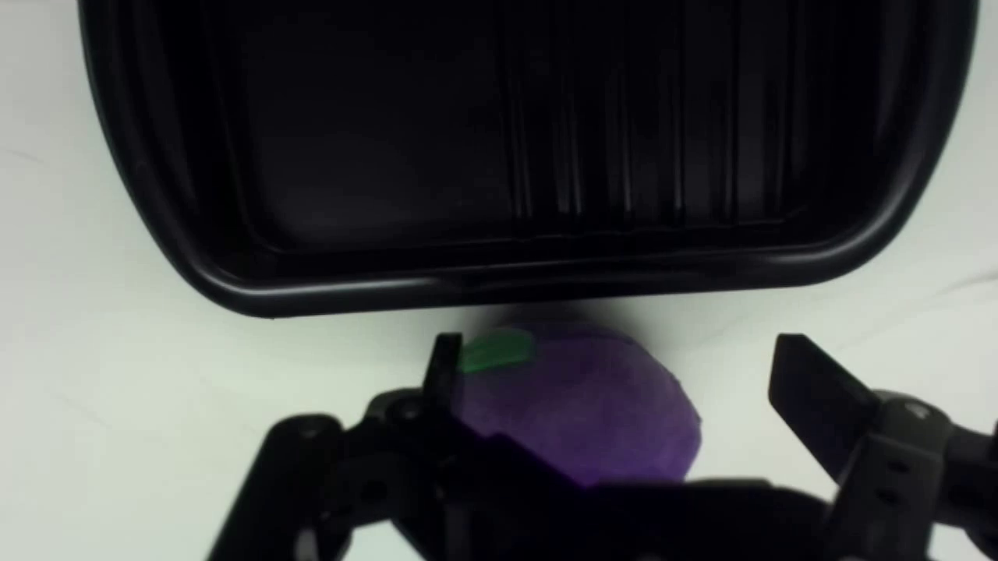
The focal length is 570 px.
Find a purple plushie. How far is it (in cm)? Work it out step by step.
Pixel: (590, 403)
Edge pixels: (514, 365), (695, 456)
Apparent size = sqrt((695 - 514)^2 + (456 - 365)^2) = 203 px
True size ≈ 5.9 cm
Distance = focal length * true size / apparent size = 570 * 5.9 / 203 = 16.6 cm
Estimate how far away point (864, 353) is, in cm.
21.0
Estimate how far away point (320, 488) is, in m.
0.093
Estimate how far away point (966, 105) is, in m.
0.187
